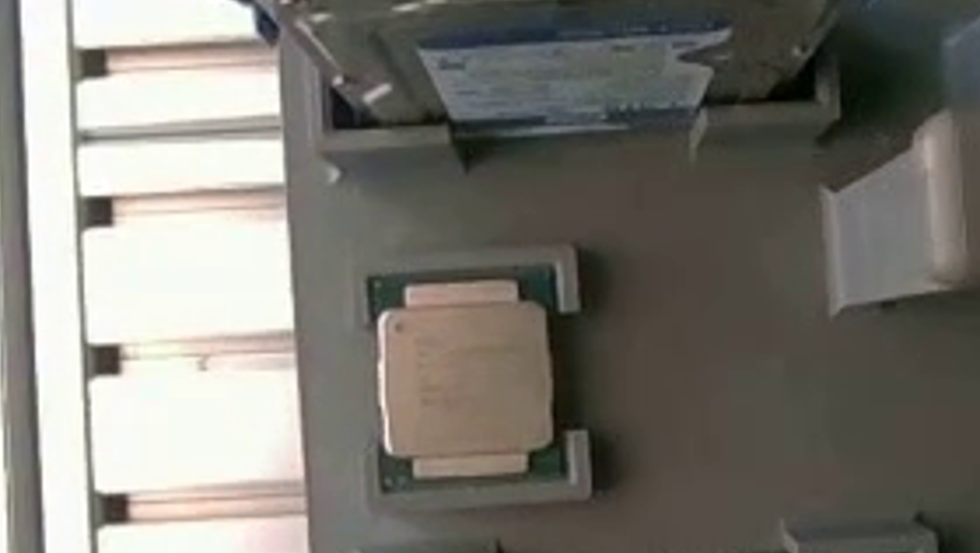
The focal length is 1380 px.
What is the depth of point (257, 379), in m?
0.368
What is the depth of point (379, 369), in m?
0.349
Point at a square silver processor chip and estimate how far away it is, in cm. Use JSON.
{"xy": [463, 355], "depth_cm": 34.8}
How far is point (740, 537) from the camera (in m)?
0.361
